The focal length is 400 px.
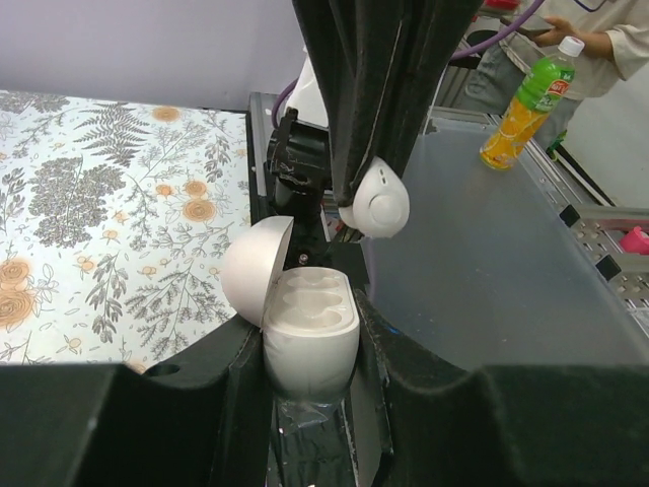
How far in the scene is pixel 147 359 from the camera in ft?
1.202

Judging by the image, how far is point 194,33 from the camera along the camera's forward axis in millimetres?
601

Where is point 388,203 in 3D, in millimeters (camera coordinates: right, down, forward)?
(19, -12, 106)

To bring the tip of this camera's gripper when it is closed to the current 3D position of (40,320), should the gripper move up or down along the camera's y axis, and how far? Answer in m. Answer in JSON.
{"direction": "down", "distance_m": 0.050}

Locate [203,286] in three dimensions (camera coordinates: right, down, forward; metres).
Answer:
(-0.122, 0.043, 0.430)

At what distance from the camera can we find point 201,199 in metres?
0.513

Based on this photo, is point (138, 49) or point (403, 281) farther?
point (138, 49)

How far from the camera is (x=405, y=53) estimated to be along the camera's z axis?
95mm

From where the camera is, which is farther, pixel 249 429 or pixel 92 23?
pixel 92 23

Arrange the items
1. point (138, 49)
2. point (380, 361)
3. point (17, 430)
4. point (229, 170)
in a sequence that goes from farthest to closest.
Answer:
point (138, 49) → point (229, 170) → point (380, 361) → point (17, 430)

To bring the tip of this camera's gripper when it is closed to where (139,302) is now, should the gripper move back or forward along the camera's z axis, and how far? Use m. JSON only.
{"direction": "forward", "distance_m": 0.252}

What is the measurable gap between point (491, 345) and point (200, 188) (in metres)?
0.412

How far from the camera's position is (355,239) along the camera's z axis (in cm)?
52.1

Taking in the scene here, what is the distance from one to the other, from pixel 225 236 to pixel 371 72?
40.6 centimetres

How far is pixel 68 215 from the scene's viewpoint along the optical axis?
45.3cm

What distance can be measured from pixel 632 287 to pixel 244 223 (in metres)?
0.564

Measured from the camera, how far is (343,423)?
14.48 inches

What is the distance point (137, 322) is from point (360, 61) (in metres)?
0.367

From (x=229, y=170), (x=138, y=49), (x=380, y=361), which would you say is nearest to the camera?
(x=380, y=361)

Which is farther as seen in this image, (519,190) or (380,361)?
(519,190)

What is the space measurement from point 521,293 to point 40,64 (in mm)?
772

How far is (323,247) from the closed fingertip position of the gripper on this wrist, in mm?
347

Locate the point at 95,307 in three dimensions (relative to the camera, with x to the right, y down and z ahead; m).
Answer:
(-0.217, 0.060, 0.389)

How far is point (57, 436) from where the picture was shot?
31 mm

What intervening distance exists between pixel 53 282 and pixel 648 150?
248.1 cm

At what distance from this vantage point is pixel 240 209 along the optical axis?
517mm

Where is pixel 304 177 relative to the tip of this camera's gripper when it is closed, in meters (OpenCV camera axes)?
(-0.011, -0.092, 0.273)
